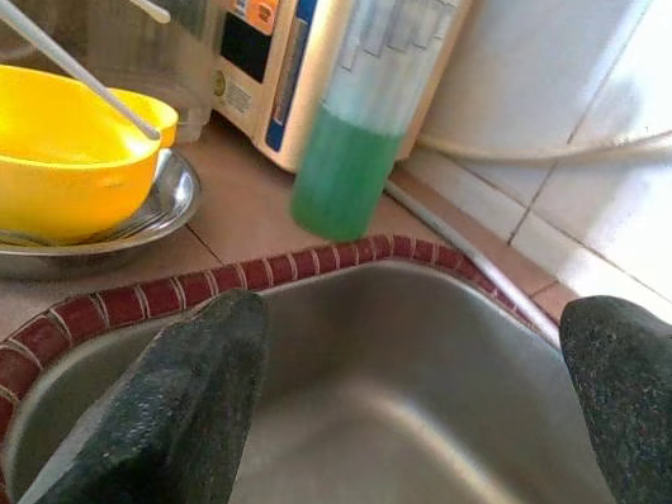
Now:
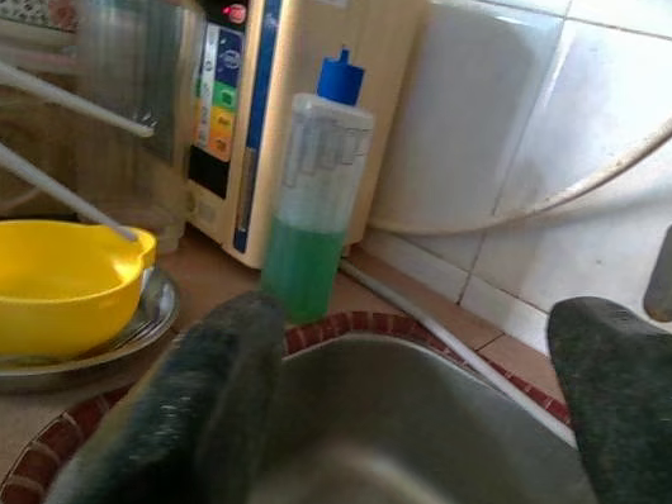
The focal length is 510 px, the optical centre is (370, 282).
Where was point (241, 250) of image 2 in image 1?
[275, 147]
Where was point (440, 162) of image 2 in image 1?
[514, 74]
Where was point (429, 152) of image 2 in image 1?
[502, 61]
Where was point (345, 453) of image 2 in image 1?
[364, 391]
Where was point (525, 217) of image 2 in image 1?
[611, 148]
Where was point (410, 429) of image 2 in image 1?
[440, 374]
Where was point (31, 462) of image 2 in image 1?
[4, 364]
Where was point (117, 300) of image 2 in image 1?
[123, 178]
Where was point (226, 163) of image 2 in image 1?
[267, 38]
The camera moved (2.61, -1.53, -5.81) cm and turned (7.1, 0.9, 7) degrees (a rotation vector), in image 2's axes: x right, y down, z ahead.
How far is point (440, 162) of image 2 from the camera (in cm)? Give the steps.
In image 1: (514, 74)
Lens distortion: small
Without the rotation = (514, 74) rotated by (-7.1, -0.9, -7) degrees = (478, 131)
Disparity in x = 478 - 440 = 38 px
Pixels from centre = 478 - 370 = 108 px
Depth = (focal length * move right - pixels from centre * move ahead) / disparity = (510 * 2.61 - 108 * (-5.81)) / 38 = (1331.1 - (-627.48)) / 38 = 1958.58 / 38 = 51.5 cm
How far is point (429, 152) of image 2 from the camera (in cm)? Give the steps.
In image 1: (502, 61)
Lens distortion: small
Without the rotation = (502, 61) rotated by (-7.1, -0.9, -7) degrees = (465, 120)
Disparity in x = 465 - 429 = 36 px
Pixels from centre = 465 - 370 = 95 px
Depth = (focal length * move right - pixels from centre * move ahead) / disparity = (510 * 2.61 - 95 * (-5.81)) / 36 = (1331.1 - (-551.95)) / 36 = 1883.05 / 36 = 52.3 cm
